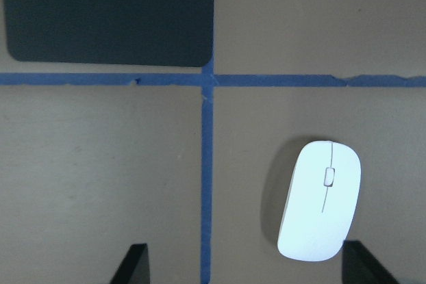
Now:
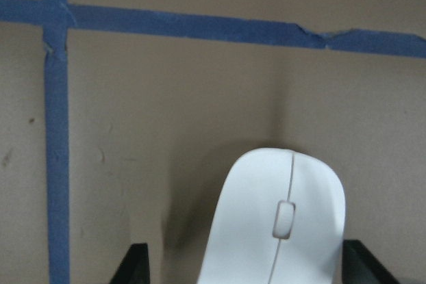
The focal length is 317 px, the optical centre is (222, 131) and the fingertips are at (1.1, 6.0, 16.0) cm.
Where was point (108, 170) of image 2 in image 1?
[233, 157]
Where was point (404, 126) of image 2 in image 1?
[392, 124]
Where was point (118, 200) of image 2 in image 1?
[238, 172]
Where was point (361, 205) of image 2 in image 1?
[370, 168]
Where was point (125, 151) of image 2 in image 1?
[242, 147]
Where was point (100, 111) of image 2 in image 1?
[229, 127]
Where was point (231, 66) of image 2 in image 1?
[297, 99]
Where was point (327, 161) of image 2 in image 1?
[350, 146]
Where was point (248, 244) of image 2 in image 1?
[312, 190]
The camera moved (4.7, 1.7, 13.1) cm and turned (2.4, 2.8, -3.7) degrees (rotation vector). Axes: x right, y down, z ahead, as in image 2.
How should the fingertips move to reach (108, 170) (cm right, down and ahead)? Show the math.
Match in image 1: (233, 157)
Lens distortion: small
With the camera's turn undone = (233, 157) rotated by (-2.4, -2.8, 3.7) degrees = (215, 171)
Shift in x = 215 − 108 = 107 px
Pixels from centre = 215 − 222 = -7 px
Depth = (focal length × move right − pixels from centre × move ahead) ÷ shift = (317 × 4.7 − (-7) × 13.1) ÷ 107 = (1489.9 − (-91.7)) ÷ 107 = 1581.6 ÷ 107 = 14.8 cm
Right of the camera = (x − centre x) × depth ÷ focal length = (108 − 222) × 14.8 ÷ 317 = -5.3 cm
Down from the camera = (y − centre y) × depth ÷ focal length = (170 − 131) × 14.8 ÷ 317 = 1.8 cm
Offset = (right, down, depth) − fingertips = (-5.3, 1.8, 14.8) − (1.1, 6.0, 16.0) = (-6.4, -4.2, -1.2) cm
Is that point where the fingertips would close? no
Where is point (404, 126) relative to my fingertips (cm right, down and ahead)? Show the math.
Match in image 1: (392, 124)
Lens distortion: small
With the camera's turn undone = (392, 124) rotated by (-2.4, -2.8, 3.7) degrees = (372, 148)
Shift in x = 372 − 404 = -32 px
Pixels from centre = 372 − 222 = 150 px
Depth = (focal length × move right − pixels from centre × move ahead) ÷ shift = (317 × 4.7 − 150 × 13.1) ÷ (-32) = (1489.9 − 1965) ÷ (-32) = -475.1 ÷ (-32) = 14.8 cm
Right of the camera = (x − centre x) × depth ÷ focal length = (404 − 222) × 14.8 ÷ 317 = 8.5 cm
Down from the camera = (y − centre y) × depth ÷ focal length = (126 − 131) × 14.8 ÷ 317 = -0.2 cm
Offset = (right, down, depth) − fingertips = (8.5, -0.2, 14.8) − (1.1, 6.0, 16.0) = (7.4, -6.2, -1.2) cm
Is that point where the fingertips would close? no
